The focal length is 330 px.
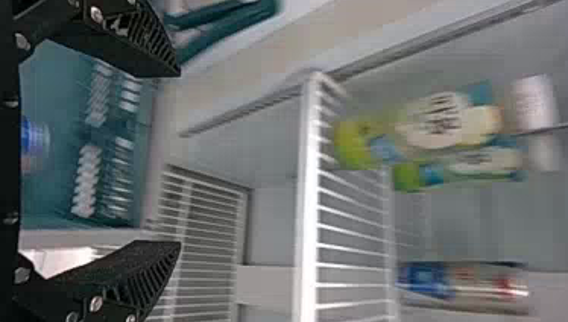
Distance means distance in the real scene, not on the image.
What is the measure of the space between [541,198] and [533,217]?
30 millimetres

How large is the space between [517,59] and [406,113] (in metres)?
0.135

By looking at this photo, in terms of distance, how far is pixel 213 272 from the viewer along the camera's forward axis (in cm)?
74.5

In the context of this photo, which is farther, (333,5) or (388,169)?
(388,169)

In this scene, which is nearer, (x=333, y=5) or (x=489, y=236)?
(x=333, y=5)

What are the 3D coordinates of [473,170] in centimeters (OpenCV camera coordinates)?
(21.7, 1.1, 36.9)

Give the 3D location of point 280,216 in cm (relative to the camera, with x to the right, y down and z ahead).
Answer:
(-0.8, 12.8, 76.5)

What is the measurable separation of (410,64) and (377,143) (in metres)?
0.096

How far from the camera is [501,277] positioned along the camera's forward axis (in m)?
0.321

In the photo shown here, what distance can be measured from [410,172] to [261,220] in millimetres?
461

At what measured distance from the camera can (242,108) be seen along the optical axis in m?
0.437

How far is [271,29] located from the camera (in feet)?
0.984

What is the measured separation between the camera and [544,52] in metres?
0.296

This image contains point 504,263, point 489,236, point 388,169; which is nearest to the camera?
point 504,263

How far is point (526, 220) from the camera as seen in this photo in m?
0.455

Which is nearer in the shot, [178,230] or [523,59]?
[523,59]

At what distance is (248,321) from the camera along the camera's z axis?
0.742 m

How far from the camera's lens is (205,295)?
72.4 centimetres

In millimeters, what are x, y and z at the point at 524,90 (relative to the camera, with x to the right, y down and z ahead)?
(178, -52, 234)

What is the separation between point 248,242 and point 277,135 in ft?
1.283

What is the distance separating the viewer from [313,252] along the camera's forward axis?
275mm

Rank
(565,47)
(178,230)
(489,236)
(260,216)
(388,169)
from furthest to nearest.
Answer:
(260,216) > (178,230) > (489,236) > (388,169) > (565,47)

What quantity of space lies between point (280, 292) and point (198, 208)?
9.99 inches
